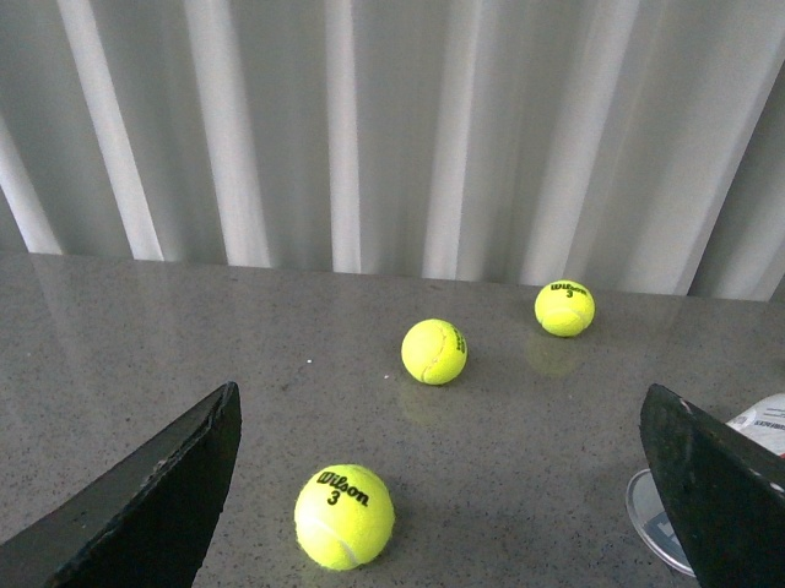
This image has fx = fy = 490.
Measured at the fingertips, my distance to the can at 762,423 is 35.8 centimeters.
